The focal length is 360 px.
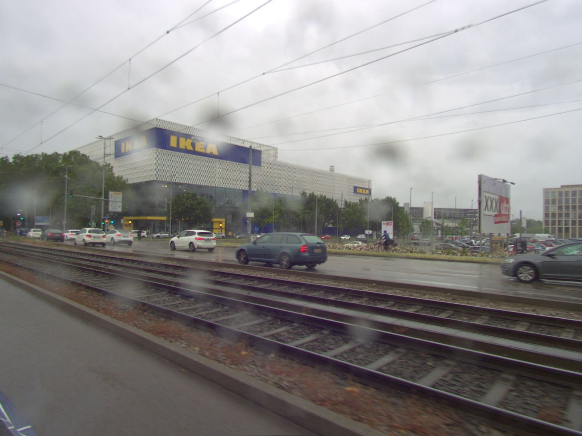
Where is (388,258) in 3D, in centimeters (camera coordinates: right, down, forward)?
(686, 277, 2591)

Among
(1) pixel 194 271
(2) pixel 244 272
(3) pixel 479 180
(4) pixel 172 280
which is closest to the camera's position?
(4) pixel 172 280

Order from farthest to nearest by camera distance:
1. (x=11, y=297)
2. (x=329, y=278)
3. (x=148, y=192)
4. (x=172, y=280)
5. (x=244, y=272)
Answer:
(x=148, y=192) > (x=244, y=272) > (x=172, y=280) > (x=329, y=278) > (x=11, y=297)

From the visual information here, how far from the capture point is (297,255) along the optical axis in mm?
13712

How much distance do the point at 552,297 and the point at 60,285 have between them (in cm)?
1527

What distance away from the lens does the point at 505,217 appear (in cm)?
3108

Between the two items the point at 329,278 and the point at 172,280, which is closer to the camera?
the point at 329,278

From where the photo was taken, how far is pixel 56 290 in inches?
393

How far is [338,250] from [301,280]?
2.08m

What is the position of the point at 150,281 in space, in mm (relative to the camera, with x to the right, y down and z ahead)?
(-4589, 2004, 11738)

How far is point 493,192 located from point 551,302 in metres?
19.3

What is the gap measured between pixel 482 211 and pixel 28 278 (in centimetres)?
2736

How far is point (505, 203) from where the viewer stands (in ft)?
102

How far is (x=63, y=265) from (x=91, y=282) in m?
6.60

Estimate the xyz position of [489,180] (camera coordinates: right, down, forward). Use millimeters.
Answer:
(15108, -2822, 28040)

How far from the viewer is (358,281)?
35.9 ft

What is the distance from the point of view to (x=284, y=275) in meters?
12.8

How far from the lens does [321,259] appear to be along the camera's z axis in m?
13.0

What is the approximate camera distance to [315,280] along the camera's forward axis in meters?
12.0

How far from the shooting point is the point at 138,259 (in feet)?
67.8

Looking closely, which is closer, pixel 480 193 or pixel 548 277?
pixel 548 277

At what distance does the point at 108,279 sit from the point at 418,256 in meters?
24.1

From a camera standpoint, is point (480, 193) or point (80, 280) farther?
point (480, 193)
